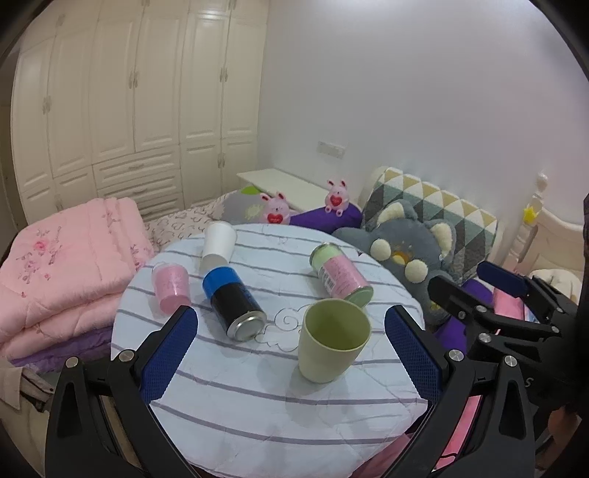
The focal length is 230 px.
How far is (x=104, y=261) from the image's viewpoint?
65.4cm

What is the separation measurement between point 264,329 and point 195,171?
189.4 centimetres

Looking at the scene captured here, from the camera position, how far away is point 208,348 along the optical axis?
29.0cm

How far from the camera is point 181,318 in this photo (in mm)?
93

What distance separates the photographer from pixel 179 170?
175.6cm

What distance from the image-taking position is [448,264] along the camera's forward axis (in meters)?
0.750

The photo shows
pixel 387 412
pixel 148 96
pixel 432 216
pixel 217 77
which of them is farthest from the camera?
pixel 217 77

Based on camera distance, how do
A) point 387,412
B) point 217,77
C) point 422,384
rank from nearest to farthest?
point 422,384, point 387,412, point 217,77

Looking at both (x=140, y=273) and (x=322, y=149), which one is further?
(x=322, y=149)

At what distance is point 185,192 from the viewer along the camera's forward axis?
1.894 metres

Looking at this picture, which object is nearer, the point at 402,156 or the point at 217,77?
the point at 402,156

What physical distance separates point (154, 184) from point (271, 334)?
1.857 metres

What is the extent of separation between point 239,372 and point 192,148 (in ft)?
6.361

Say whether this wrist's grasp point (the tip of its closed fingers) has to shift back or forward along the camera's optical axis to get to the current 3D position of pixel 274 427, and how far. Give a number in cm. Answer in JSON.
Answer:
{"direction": "forward", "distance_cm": 7.1}

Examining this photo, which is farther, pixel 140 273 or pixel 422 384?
pixel 140 273

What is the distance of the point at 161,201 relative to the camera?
1.764 meters

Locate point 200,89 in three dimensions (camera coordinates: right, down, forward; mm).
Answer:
(-752, -1285, 1485)

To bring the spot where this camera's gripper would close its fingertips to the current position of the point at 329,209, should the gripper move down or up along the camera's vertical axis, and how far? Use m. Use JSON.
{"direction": "up", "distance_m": 0.186}

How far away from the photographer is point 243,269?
45.0cm

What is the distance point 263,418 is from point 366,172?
1.364m

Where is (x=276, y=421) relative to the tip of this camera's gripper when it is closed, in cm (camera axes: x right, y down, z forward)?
(-1.5, 18.0, 7.8)

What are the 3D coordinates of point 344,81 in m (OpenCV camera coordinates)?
(0.354, -1.034, 1.169)

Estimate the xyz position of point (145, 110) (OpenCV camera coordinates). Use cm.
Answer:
(-112.9, -103.7, 129.7)

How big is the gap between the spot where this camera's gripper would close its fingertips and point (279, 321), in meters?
0.239

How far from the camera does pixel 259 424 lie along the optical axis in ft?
0.665

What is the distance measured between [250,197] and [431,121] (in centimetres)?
115.1

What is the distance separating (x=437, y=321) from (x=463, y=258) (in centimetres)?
31.4
